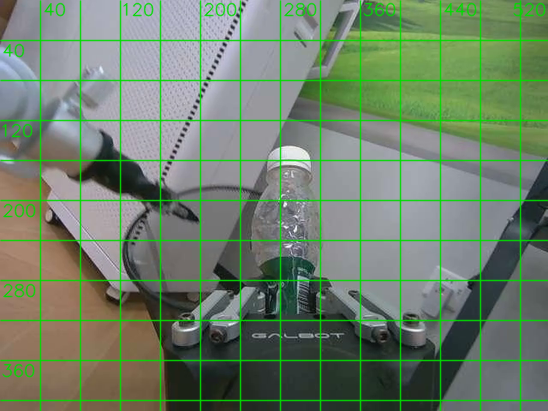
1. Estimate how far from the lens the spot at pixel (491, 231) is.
80.5 cm
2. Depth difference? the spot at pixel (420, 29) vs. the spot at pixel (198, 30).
22.5 cm
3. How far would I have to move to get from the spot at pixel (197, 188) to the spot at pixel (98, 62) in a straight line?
72.6 cm
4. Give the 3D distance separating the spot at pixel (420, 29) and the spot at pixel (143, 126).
88.3 cm
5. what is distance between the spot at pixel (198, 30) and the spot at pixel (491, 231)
86.2 cm
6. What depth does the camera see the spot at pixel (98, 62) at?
116.9 cm
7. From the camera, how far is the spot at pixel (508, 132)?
82.8 cm
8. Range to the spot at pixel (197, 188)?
81.5 cm
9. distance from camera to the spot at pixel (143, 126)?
84.9 cm
